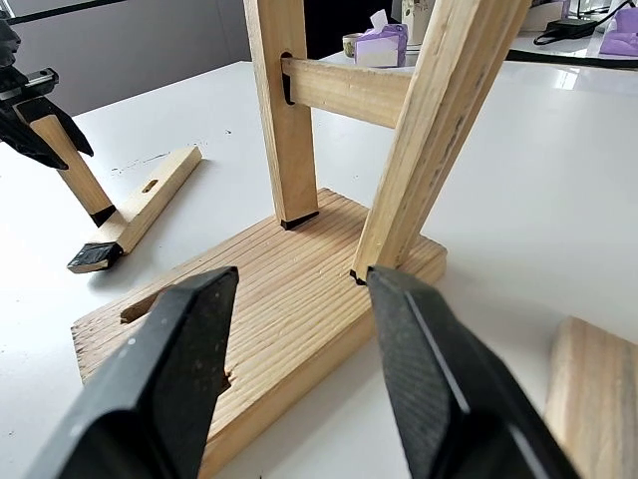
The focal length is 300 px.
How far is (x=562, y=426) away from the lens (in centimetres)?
12.4

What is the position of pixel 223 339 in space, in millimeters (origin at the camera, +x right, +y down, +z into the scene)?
(-27, 25, 90)

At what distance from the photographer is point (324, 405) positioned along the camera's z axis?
16.4cm

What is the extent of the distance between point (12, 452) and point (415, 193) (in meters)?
0.26

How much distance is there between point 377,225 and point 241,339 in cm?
9.9

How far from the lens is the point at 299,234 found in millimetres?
238

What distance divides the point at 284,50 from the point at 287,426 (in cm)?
21.6

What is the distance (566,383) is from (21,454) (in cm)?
28.6

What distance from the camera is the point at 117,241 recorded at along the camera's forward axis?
27.4 centimetres

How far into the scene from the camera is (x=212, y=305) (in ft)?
0.27

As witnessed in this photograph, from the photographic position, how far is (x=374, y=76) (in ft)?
0.48

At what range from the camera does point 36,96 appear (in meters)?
0.26

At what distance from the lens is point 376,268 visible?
102 mm

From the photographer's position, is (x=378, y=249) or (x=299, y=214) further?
(x=299, y=214)

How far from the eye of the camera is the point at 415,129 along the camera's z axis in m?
0.13

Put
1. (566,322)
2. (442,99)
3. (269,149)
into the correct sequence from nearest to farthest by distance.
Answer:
(442,99), (566,322), (269,149)

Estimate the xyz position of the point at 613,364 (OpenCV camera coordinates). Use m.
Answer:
(0.140, 0.050, 0.140)

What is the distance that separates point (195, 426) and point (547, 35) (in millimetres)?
912

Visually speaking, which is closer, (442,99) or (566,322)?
(442,99)

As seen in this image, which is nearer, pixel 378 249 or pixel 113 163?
pixel 378 249

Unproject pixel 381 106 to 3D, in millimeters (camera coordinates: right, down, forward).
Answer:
(33, -74, 148)

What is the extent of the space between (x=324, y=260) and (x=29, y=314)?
243 mm

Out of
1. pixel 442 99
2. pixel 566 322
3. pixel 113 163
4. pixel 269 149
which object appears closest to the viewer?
pixel 442 99
